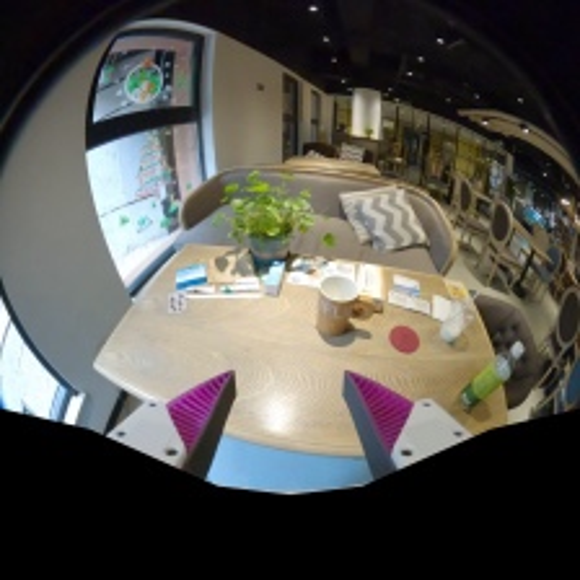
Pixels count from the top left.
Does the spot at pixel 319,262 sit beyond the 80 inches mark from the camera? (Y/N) N
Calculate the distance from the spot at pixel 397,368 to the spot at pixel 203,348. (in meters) 0.468 meters
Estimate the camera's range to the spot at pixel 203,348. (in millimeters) About 507 millimeters.
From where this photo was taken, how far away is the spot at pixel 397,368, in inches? 18.5 inches, roughly.
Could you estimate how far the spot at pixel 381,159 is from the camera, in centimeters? I'd say 409.2 centimeters.
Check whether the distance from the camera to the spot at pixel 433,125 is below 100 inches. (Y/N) N
